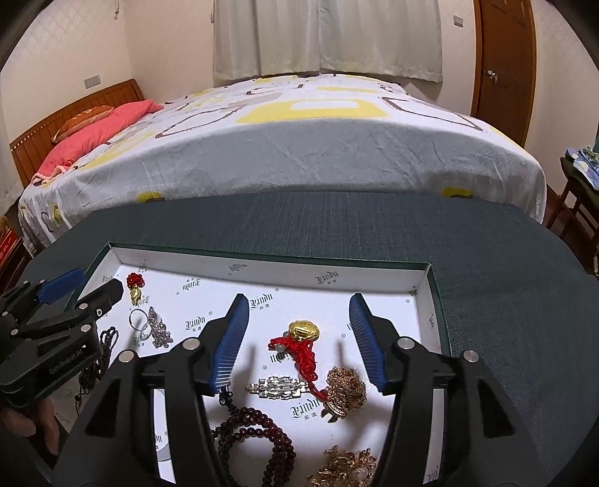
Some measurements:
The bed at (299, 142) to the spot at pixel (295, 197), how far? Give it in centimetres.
About 8.5 cm apart.
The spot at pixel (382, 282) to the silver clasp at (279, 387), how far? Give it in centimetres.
About 10.7 cm apart.
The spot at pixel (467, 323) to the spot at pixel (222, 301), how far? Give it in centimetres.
About 21.0 cm apart.
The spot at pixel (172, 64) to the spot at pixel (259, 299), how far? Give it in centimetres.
About 209.6 cm apart.
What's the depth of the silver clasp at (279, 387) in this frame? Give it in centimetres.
That's 12.8 cm.
